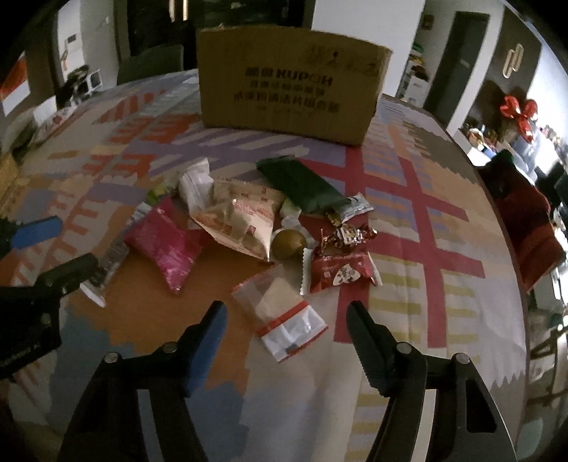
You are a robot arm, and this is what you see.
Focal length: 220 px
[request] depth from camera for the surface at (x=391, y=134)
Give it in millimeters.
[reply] 325mm.
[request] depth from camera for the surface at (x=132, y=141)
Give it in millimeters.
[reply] 256mm.
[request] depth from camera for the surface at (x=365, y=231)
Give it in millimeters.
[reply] 183mm.
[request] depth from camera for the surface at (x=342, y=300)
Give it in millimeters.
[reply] 159mm.
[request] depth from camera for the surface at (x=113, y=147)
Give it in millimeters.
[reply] 248mm.
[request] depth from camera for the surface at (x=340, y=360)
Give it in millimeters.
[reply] 135mm.
